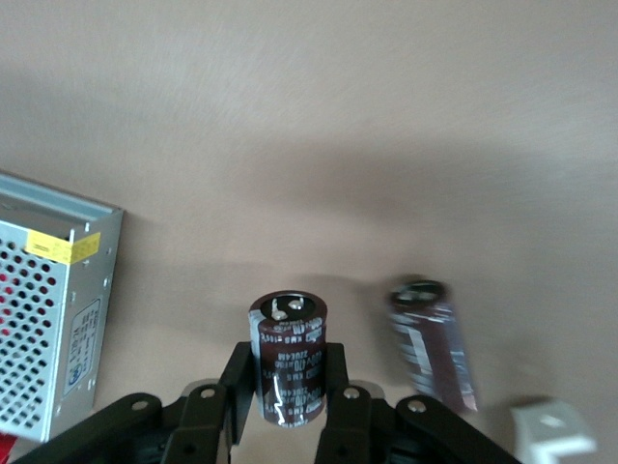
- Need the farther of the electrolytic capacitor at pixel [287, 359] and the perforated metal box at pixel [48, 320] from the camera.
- the perforated metal box
